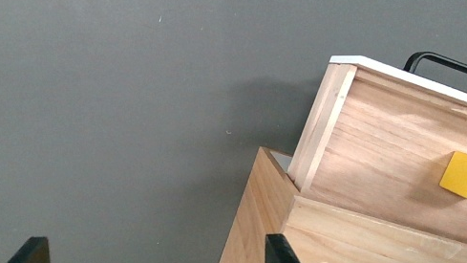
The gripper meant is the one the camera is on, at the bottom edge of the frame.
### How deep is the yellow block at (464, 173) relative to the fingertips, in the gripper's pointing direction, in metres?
0.271 metres

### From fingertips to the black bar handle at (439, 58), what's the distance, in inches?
16.7 inches

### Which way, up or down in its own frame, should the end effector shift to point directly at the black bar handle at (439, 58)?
up

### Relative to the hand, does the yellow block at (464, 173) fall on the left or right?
right

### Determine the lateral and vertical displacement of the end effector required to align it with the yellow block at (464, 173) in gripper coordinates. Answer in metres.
right 0.345 metres, down 0.025 metres

